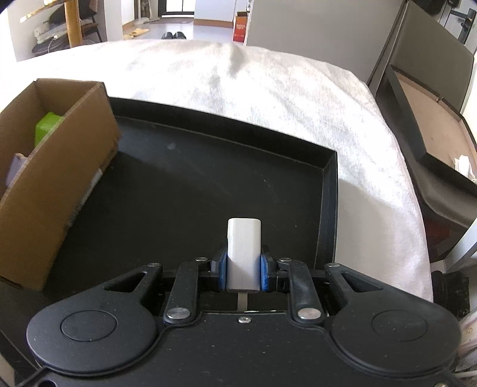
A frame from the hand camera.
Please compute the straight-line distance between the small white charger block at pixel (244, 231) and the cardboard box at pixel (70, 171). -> Approx. 150 mm.
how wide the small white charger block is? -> Approx. 17 mm.
